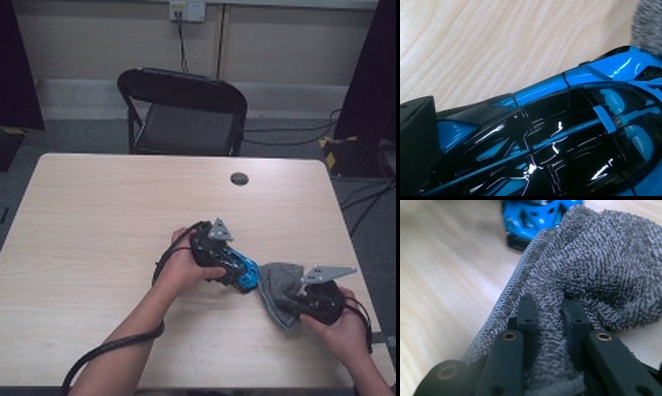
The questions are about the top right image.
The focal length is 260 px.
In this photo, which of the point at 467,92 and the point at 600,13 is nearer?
the point at 467,92

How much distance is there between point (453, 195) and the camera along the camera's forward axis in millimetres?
86

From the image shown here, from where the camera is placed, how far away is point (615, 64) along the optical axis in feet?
0.39

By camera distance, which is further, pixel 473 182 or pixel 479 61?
pixel 479 61

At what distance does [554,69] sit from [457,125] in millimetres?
69

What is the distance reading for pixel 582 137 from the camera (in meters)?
0.09

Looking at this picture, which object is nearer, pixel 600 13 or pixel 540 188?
pixel 540 188

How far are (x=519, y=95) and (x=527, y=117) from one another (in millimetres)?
18

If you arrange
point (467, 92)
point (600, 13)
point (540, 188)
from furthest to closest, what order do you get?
1. point (600, 13)
2. point (467, 92)
3. point (540, 188)

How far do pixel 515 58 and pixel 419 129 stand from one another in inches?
3.42

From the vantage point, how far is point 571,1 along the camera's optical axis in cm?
17.5

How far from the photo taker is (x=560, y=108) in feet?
0.32

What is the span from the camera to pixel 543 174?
8.6 centimetres

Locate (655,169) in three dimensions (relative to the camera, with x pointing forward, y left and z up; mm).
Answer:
(96, -47, -27)

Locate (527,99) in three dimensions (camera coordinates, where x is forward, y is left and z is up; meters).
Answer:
(0.108, 0.001, 0.000)

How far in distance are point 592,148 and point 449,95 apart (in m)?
0.08

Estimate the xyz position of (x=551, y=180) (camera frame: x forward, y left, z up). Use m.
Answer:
(0.085, -0.007, -0.027)

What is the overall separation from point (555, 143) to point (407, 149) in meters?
0.05

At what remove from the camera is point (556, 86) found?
0.371 ft

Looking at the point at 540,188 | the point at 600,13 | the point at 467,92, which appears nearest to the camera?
the point at 540,188

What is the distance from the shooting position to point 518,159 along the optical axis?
0.09 meters

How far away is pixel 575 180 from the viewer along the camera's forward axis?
0.09 meters
